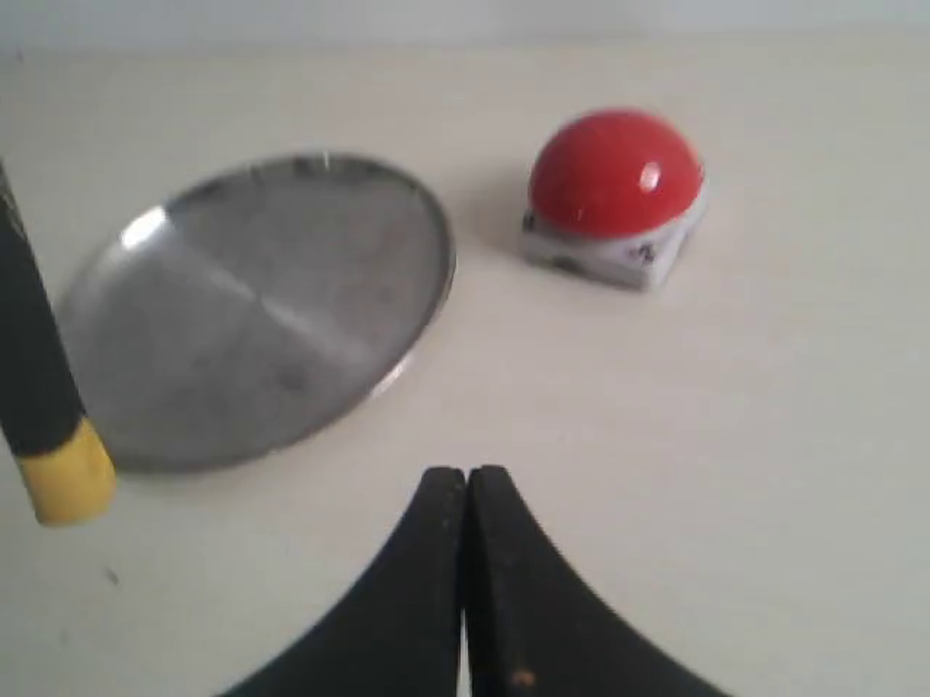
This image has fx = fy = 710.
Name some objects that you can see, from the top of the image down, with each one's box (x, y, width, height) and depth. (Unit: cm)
- red dome button: [529, 110, 174, 130], 35.9 cm
- round metal tray: [58, 152, 397, 320], 44.7 cm
- black and yellow object: [0, 163, 115, 363], 20.2 cm

